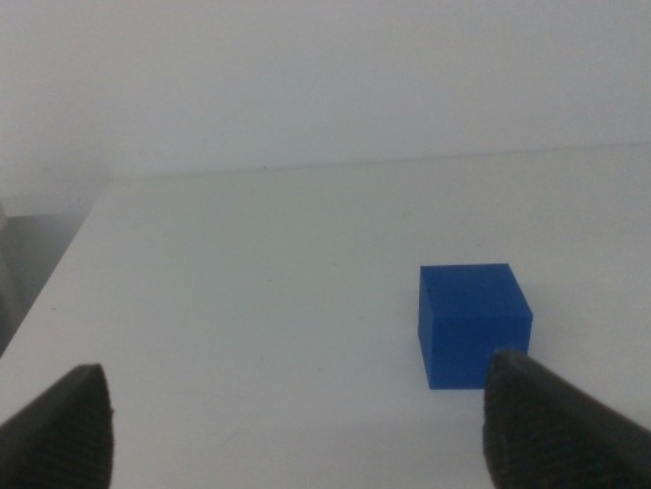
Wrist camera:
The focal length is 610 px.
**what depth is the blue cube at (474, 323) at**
Looks like 314 millimeters.

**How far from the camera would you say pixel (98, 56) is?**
It's 571 millimeters away.

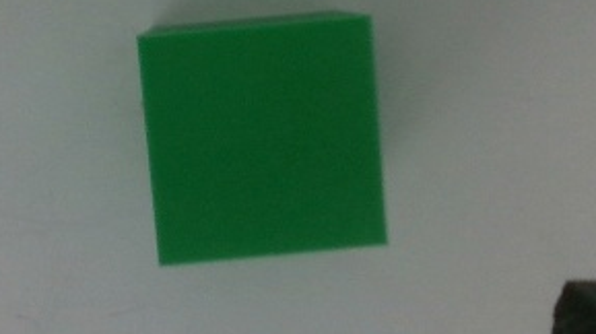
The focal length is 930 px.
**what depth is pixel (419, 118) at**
Looks like 252 millimeters.

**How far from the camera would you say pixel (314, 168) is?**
It's 199 millimeters away.

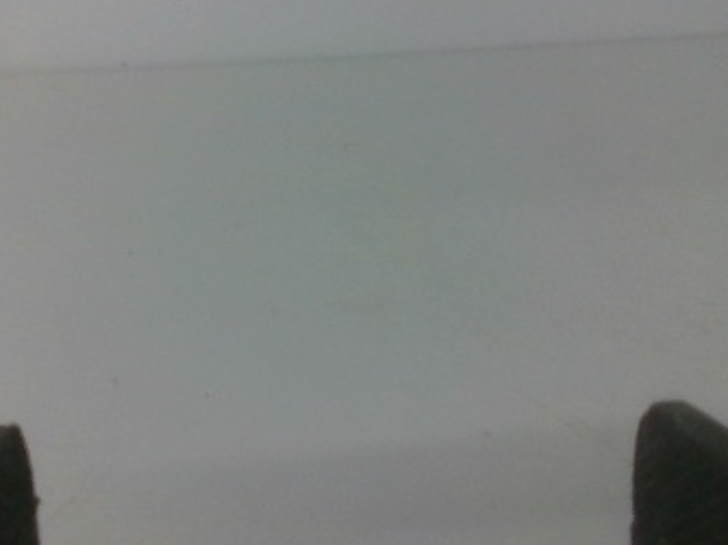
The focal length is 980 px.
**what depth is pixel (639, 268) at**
Looks like 437 millimeters.

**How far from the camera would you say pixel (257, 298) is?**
It's 420 millimeters away.

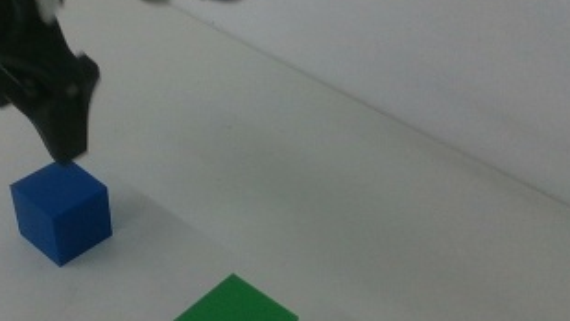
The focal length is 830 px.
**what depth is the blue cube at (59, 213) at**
Looks like 575 millimeters.

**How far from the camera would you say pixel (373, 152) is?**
It's 751 millimeters away.

